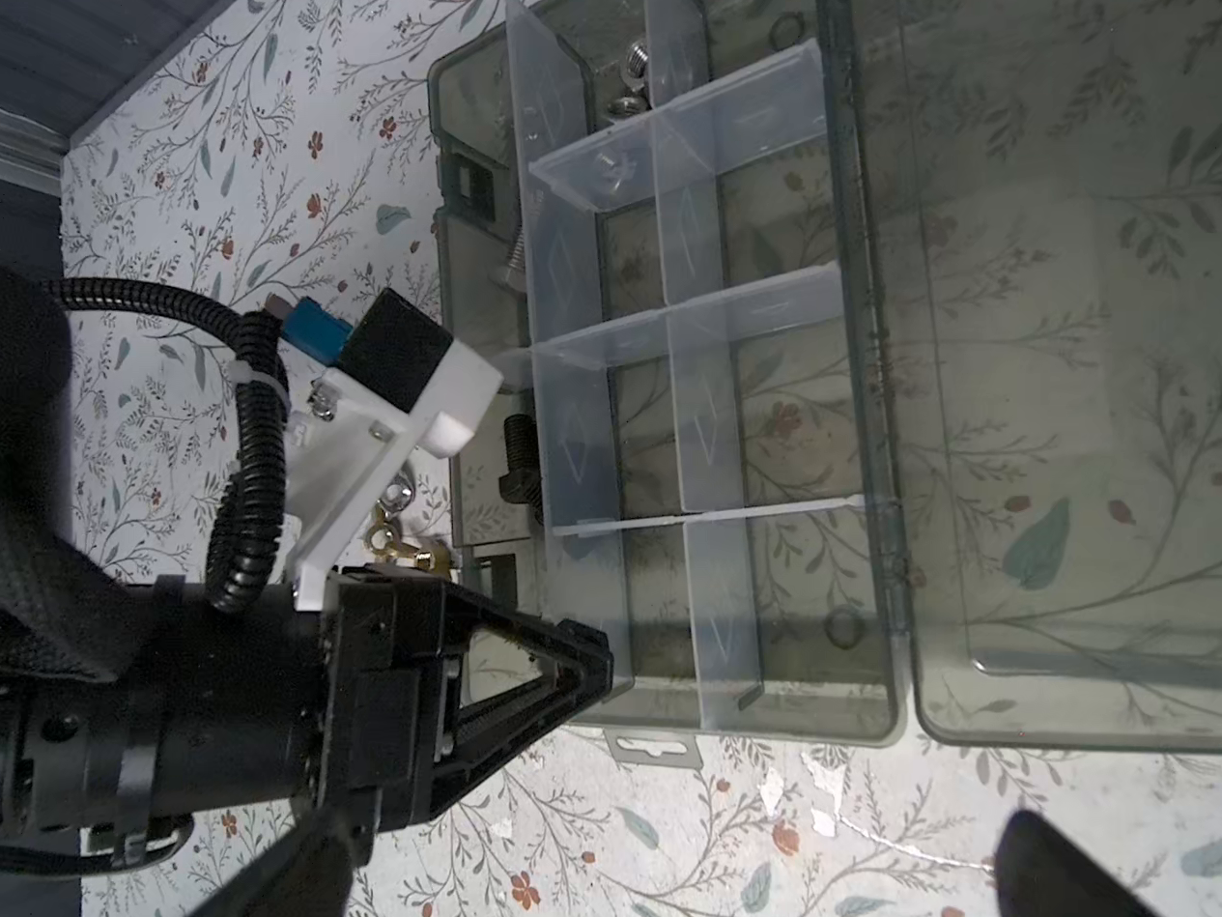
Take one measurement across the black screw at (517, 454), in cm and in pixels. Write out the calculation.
Real size ≈ 4.5 cm
Edge pixels: (516, 413), (520, 504)
Size in the image = √((520 - 516)² + (504 - 413)²) = 91 px
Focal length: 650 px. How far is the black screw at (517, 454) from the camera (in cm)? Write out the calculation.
Depth = focal length × real size / size in the image = 650 × 4.5 / 91 = 32.1 cm
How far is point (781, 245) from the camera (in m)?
0.284
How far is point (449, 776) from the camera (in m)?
0.195
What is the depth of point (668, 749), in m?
0.295
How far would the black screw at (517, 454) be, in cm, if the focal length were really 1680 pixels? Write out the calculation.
Depth = focal length × real size / size in the image = 1680 × 4.5 / 91 = 83.1 cm
